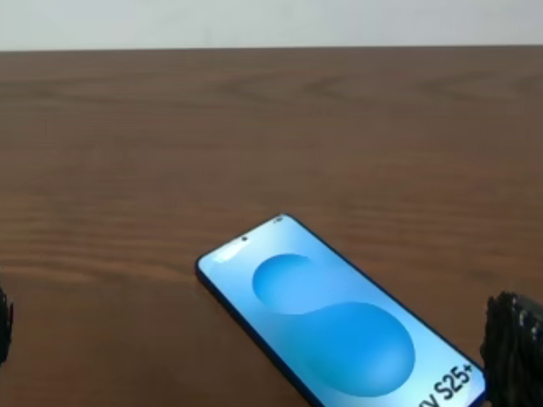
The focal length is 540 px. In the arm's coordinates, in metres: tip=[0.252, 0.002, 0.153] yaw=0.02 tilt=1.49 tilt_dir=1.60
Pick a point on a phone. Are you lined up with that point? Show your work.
Phone: pixel (376, 369)
Spot straight below the gripper: below the picture
Error right in the picture ≈ 0.061 m
Error up in the picture ≈ 0.098 m
Picture right, in the arm's axes = (cos(yaw), sin(yaw)) = (cos(0.02), sin(0.02)) = (1.000, 0.020)
Picture up, in the arm's axes = (-sin(yaw), cos(yaw)) = (-0.020, 1.000)
Move = error right * picture right + error up * picture up = 0.061 * (1.000, 0.020) + 0.098 * (-0.020, 1.000) = (0.059, 0.099) m
Target = tip + move = (0.252, 0.002) + (0.059, 0.099) = (0.311, 0.101) m
Distance to move = sqrt(0.059^2 + 0.099^2) = 0.115 m
Lined up (within 0.02 m)? 0.115 >= 0.02, so no
